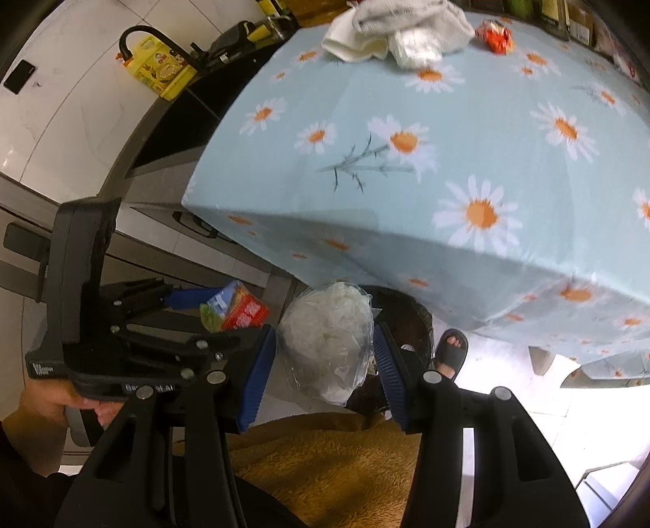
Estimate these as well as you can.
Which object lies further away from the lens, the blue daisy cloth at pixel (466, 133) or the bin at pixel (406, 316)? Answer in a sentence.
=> Between the blue daisy cloth at pixel (466, 133) and the bin at pixel (406, 316), the object deeper in the scene is the bin.
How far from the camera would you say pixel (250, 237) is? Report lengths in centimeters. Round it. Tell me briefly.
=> The range from the camera to pixel (250, 237) is 32 centimeters.
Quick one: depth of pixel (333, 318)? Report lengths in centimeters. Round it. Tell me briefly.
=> Along the camera's viewing axis, pixel (333, 318) is 11 centimeters out.
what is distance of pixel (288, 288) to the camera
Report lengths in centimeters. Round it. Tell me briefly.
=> Measured from the camera, pixel (288, 288) is 116 centimeters away.
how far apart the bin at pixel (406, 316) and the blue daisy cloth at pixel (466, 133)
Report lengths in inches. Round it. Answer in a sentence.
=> Measured point to point, the bin at pixel (406, 316) and the blue daisy cloth at pixel (466, 133) are 15 inches apart.
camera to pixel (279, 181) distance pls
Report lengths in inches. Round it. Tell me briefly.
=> From the lens, pixel (279, 181) is about 8 inches away.
